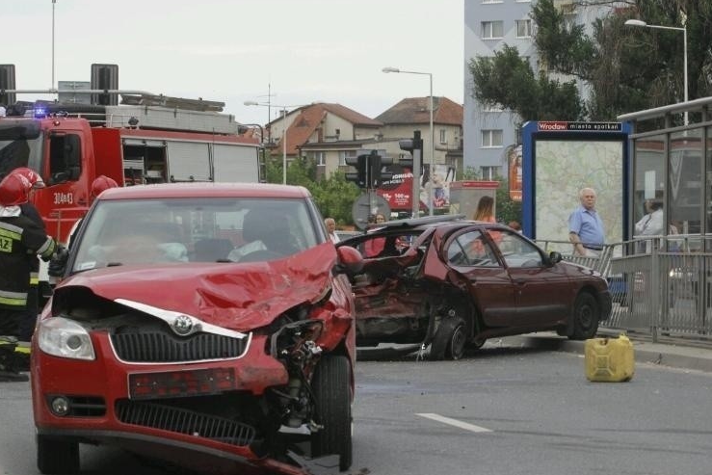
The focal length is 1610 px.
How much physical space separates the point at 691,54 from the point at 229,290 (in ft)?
134

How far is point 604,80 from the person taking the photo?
47.2m

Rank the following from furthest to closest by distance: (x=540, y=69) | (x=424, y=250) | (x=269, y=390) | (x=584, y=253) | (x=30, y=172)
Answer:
1. (x=540, y=69)
2. (x=584, y=253)
3. (x=424, y=250)
4. (x=30, y=172)
5. (x=269, y=390)

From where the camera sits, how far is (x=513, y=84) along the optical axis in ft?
177

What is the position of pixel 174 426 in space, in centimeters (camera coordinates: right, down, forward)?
(-93, 97, 832)

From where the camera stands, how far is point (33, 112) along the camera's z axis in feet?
78.7

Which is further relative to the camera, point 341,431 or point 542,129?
point 542,129

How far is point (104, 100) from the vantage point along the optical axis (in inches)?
1147

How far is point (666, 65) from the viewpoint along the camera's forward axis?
48775 millimetres

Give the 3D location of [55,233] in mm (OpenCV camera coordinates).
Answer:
(-4260, -55, 22874)

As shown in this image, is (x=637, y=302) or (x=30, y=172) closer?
(x=30, y=172)

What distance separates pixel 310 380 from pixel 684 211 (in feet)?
42.0

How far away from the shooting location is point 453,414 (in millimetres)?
12395

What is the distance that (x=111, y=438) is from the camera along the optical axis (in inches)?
328

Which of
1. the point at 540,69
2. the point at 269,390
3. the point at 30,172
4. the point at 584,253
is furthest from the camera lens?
the point at 540,69

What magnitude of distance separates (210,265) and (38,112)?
1530 centimetres

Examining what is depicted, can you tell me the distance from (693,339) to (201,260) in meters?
10.1

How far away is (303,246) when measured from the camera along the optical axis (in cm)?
981

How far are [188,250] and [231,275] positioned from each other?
2.91 feet

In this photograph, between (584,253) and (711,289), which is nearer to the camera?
(711,289)

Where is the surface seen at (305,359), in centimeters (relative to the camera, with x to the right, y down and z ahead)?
(-26, 65, 851)

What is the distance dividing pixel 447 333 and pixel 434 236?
1.08 meters

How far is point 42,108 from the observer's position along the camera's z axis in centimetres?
2421
